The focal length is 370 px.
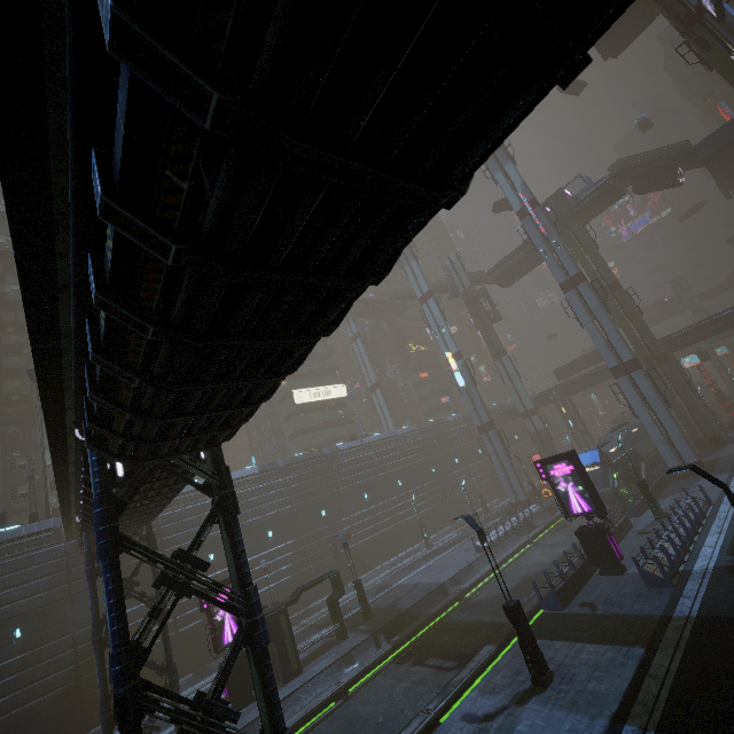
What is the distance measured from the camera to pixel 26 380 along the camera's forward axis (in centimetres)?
4191

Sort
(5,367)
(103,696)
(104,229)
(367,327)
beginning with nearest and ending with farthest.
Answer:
(104,229) → (103,696) → (5,367) → (367,327)

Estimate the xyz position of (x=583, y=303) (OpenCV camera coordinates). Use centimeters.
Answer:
(2012, -592, 3416)

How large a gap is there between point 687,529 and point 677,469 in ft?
44.1

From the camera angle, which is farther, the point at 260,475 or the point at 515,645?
the point at 260,475

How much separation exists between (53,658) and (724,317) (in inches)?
2604

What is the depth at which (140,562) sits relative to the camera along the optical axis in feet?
61.1

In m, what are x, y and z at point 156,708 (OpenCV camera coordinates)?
(-4.07, 6.61, 7.11)

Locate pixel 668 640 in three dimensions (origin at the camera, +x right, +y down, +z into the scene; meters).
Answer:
(10.00, 9.09, 12.20)

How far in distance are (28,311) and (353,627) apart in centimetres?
2644

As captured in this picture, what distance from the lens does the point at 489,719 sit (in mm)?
11703

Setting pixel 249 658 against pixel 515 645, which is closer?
pixel 249 658

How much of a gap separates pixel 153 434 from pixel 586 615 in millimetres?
18303

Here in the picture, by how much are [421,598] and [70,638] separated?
79.4 feet

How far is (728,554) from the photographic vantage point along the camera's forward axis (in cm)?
1600

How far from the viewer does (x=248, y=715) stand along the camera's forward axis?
17984 mm

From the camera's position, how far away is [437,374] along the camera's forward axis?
77375mm

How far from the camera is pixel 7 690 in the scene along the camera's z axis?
2270 centimetres

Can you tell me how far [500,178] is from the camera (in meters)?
39.0

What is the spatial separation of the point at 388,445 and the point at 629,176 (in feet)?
142

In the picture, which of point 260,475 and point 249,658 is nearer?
point 249,658

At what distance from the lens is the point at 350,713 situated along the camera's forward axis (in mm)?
16922

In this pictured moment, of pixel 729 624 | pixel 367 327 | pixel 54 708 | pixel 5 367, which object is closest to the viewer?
pixel 729 624
